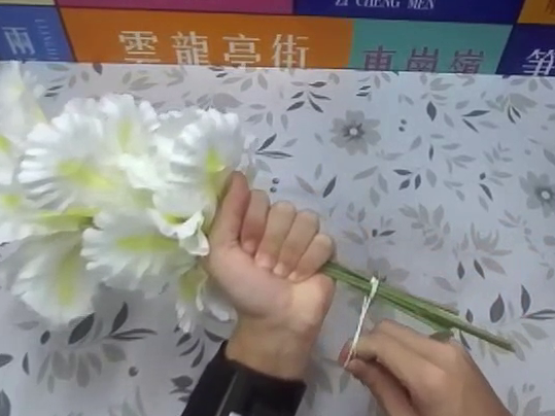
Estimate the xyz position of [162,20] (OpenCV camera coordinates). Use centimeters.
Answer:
(-15.1, -24.8, 71.8)

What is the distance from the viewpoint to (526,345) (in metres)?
0.544

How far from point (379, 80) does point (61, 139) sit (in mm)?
508

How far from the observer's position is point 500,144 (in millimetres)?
691

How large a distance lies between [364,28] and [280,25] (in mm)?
115

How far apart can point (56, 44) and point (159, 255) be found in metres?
0.488

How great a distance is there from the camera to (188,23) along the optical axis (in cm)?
71.8

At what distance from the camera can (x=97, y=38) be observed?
74.0 cm

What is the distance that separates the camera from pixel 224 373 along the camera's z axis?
389 mm

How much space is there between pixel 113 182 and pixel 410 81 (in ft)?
1.646

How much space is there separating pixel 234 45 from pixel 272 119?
4.96 inches

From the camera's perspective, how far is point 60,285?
41.9 cm

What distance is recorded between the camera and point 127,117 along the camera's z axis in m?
0.416

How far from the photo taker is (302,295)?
384 mm

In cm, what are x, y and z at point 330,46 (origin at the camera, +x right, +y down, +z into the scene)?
(7.4, -22.5, 73.7)

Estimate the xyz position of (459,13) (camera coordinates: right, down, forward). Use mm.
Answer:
(244, -262, 691)

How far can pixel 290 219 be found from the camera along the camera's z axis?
0.396m
